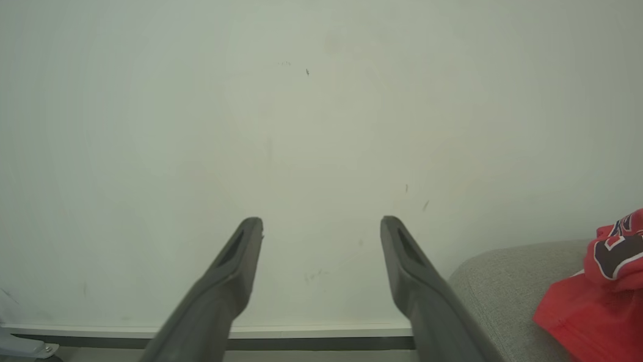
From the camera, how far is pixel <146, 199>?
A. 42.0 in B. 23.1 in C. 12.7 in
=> B
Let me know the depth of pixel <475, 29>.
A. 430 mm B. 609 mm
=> A
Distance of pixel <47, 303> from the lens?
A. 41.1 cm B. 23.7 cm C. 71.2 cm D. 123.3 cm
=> C
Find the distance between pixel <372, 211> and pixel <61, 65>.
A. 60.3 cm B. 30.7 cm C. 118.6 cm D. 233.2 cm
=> A
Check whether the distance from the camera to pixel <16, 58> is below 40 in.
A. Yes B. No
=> A
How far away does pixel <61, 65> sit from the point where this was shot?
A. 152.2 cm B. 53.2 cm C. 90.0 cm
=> B
